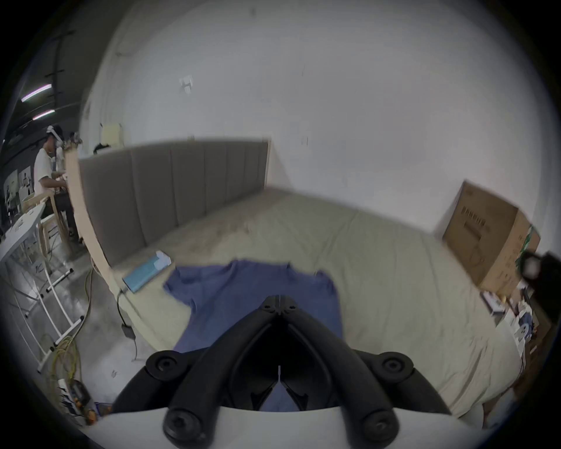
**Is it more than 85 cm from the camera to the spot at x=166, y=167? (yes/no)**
No

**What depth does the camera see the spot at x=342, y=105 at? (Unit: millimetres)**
863 mm

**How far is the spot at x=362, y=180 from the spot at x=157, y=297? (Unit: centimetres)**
121.4 cm

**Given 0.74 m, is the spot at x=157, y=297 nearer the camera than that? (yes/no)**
Yes

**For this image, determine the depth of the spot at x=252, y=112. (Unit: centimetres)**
109.5 cm

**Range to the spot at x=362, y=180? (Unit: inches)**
40.2 in

